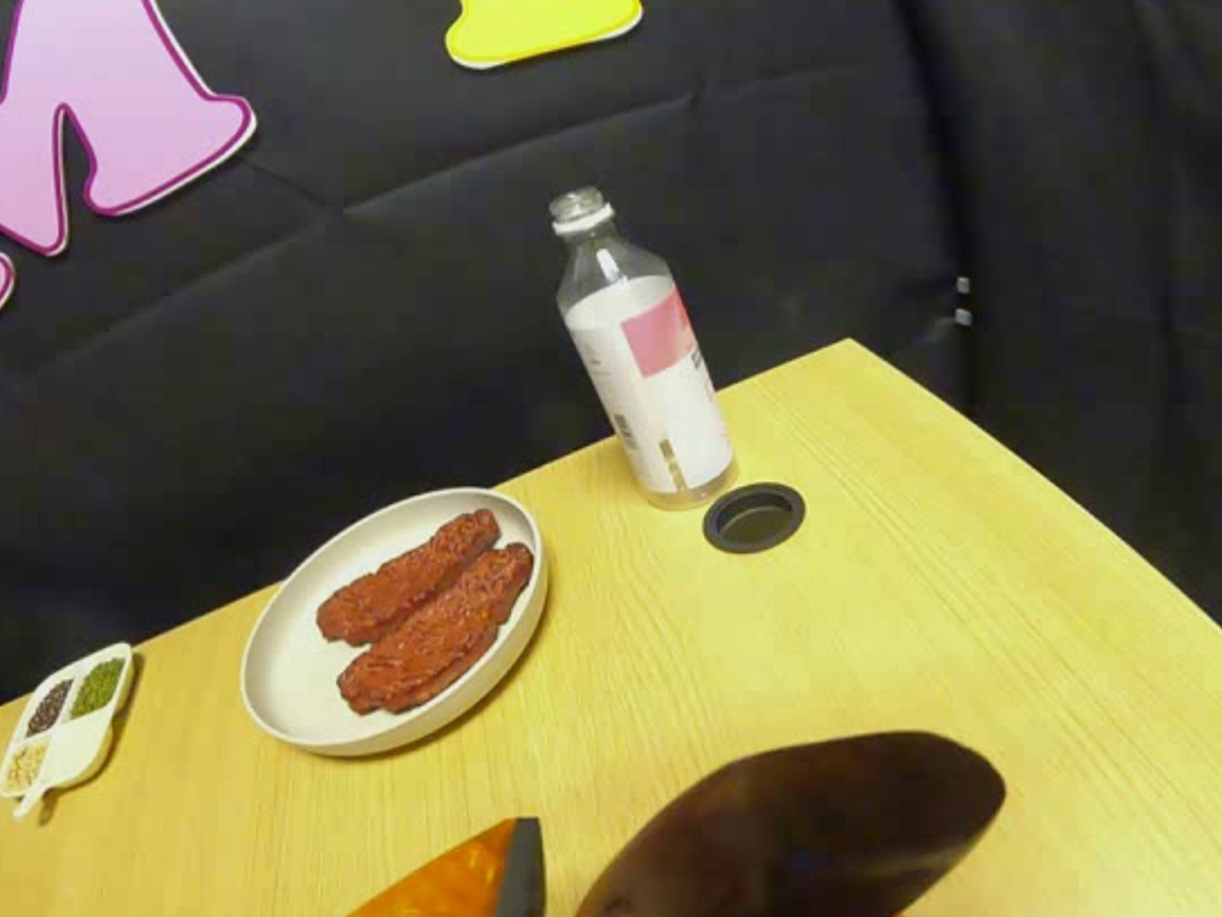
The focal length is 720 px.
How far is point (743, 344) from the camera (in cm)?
68.8
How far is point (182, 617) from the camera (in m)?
0.65
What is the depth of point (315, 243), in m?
0.52
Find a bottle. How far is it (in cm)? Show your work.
Location: (619, 299)
Endpoints: (586, 367), (688, 326)
Apparent span = sqrt((688 - 586)^2 + (367 - 326)^2) = 110 px
Actual span: about 5.9 cm
Distance from the camera = focal length * actual span / apparent span = 720 * 5.9 / 110 = 38.6 cm
